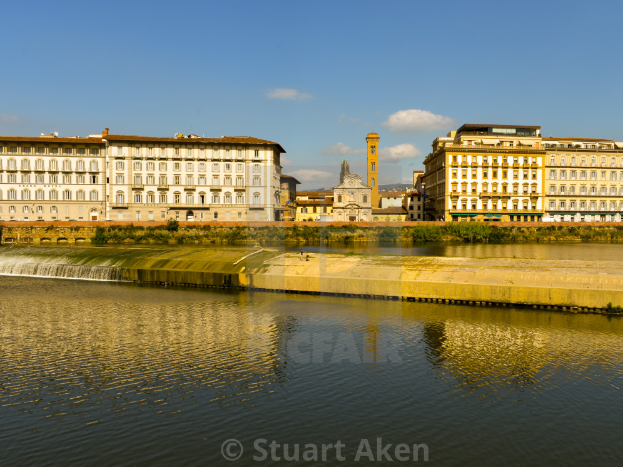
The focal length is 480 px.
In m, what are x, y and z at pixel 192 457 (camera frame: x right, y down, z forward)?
(-2.96, 5.57, 11.94)

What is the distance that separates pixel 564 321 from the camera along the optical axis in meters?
24.1

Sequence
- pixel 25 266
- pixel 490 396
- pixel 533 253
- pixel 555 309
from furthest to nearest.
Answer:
pixel 533 253 > pixel 25 266 > pixel 555 309 > pixel 490 396

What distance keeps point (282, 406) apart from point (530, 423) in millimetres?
7212

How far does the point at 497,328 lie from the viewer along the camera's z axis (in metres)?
23.0

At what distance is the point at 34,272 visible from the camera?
4178 centimetres

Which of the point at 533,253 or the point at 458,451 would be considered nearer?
the point at 458,451

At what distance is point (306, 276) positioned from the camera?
3190 centimetres

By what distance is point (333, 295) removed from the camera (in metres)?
31.2

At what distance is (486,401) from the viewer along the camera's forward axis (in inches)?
582

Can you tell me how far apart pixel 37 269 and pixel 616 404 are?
43.0 m

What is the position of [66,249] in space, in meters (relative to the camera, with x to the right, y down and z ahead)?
(-24.85, 1.67, 49.15)

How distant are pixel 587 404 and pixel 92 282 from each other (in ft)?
114

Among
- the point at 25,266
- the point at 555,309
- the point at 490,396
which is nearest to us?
the point at 490,396

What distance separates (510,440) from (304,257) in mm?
24396

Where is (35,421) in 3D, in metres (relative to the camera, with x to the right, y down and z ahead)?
(-7.81, 5.33, 13.71)

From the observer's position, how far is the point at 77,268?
40245 millimetres

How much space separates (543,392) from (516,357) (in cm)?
357

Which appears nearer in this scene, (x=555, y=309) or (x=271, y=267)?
(x=555, y=309)

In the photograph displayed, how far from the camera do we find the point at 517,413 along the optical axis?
14.0 meters

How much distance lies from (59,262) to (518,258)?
37.8 meters

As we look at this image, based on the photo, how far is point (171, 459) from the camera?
11.8 m
